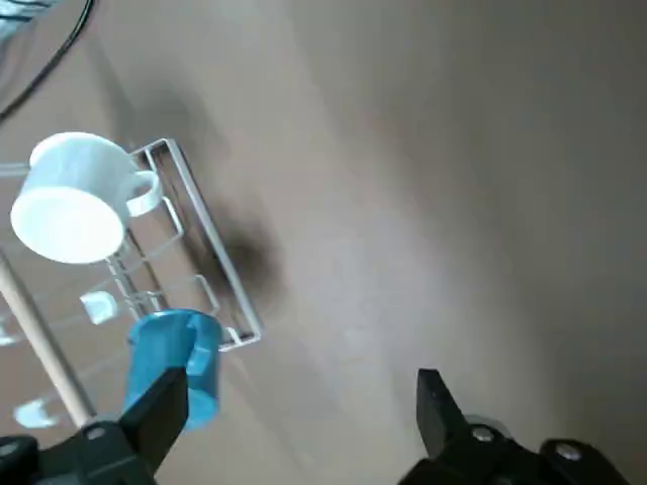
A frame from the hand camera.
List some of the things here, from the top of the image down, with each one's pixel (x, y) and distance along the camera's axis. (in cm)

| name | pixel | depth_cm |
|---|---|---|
| white mug | [78, 196] | 25.3 |
| white wire mug rack | [118, 296] | 45.6 |
| blue mug | [162, 341] | 28.9 |

